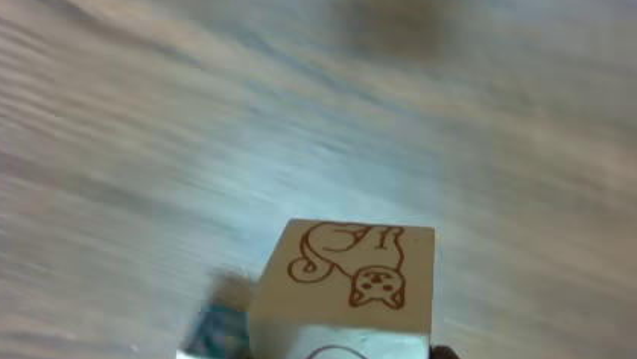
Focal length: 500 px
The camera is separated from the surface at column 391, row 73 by 146mm.
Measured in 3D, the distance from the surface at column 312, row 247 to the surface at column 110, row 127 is 110mm.
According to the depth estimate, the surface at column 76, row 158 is 184mm from the camera.
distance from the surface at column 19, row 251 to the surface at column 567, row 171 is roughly 218mm
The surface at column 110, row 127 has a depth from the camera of 175mm.
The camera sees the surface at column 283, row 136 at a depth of 164mm.
